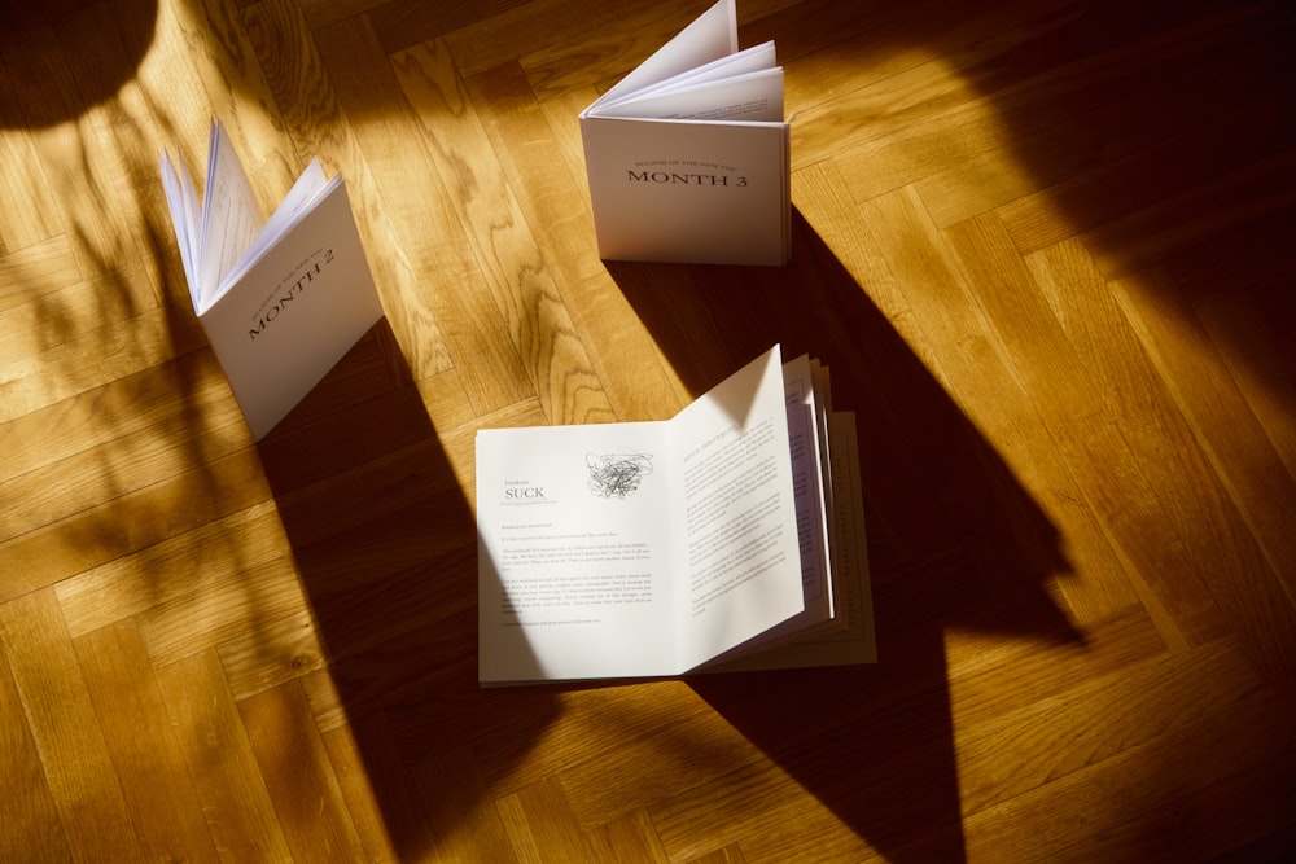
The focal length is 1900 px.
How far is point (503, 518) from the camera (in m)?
1.40
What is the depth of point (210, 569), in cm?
140.1
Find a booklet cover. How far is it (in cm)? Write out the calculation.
Location: (675, 536)
Endpoints: (481, 579), (858, 501)
Size in the image = √((858 − 481)² + (579 − 501)²) = 385 px
Real size ≈ 27.7 cm
Distance = focal length × real size / size in the image = 1900 × 27.7 / 385 = 136.7 cm
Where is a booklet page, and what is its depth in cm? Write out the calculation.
Location: (736, 512)
Endpoints: (729, 649), (744, 367)
Size in the image = √((744 − 729)² + (649 − 367)²) = 282 px
Real size ≈ 19.8 cm
Distance = focal length × real size / size in the image = 1900 × 19.8 / 282 = 133.4 cm
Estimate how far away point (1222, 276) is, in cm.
146.7
